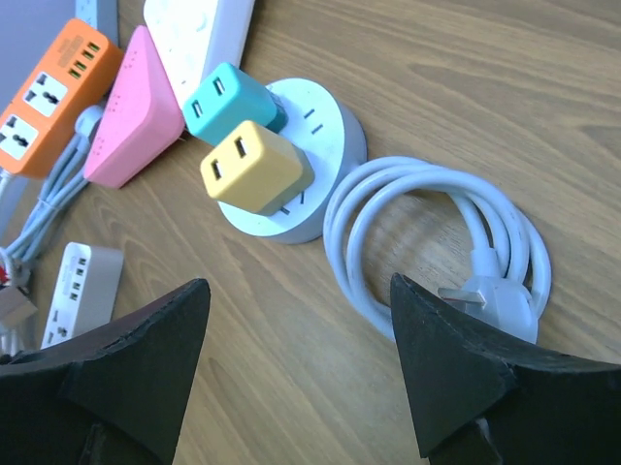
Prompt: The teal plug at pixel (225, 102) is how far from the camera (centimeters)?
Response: 19.5 cm

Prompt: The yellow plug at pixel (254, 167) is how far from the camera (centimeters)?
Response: 18.0 cm

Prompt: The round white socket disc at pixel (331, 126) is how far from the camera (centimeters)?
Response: 21.0 cm

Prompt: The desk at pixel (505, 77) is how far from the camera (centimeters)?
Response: 19.1 cm

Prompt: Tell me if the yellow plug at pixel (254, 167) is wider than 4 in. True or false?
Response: false

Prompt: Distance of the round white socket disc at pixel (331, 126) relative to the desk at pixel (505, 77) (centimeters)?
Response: 9.1 cm

